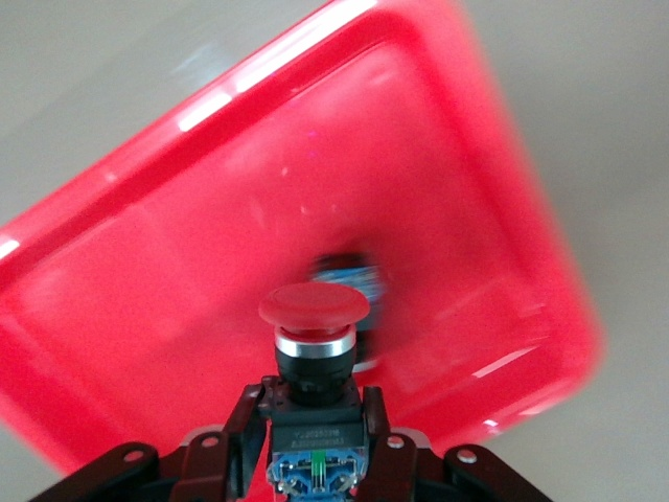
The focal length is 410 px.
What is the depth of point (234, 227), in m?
0.234
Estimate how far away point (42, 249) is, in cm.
21.9
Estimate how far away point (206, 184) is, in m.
0.225
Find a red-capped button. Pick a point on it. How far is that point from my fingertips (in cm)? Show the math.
Where the fingertips would meet: at (312, 408), depth ~ 16.4 cm
Red-capped button: at (305, 305), depth ~ 15.2 cm
Forward = object depth - fingertip depth = 15.2 - 16.4 = -1.2 cm
Right of the fingertips ~ -0.2 cm
Down from the fingertips ~ -4.3 cm
Distance = sqrt(forward**2 + right**2 + down**2) = sqrt((-1.2)**2 + (-0.2)**2 + (-4.3)**2) = 4.5 cm
